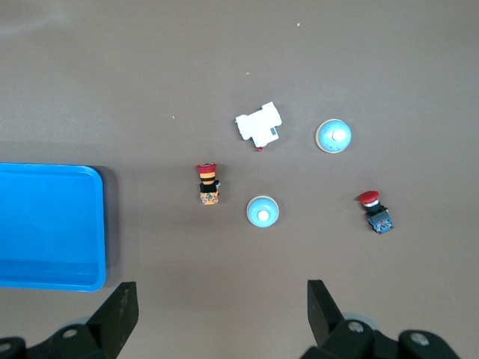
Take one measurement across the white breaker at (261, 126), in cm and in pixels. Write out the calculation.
True span ≈ 7.7 cm
Edges: (241, 136), (280, 118)
Apparent span = √((280 - 241)² + (136 - 118)²) = 43 px
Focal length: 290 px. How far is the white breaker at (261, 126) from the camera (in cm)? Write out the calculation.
Distance = focal length × true span / apparent span = 290 × 7.7 / 43 = 51.9 cm
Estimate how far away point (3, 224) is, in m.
0.619
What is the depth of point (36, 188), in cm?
60.3
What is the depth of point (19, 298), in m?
0.644
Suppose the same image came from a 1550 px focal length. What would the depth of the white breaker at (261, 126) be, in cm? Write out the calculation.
Distance = focal length × true span / apparent span = 1550 × 7.7 / 43 = 277.6 cm
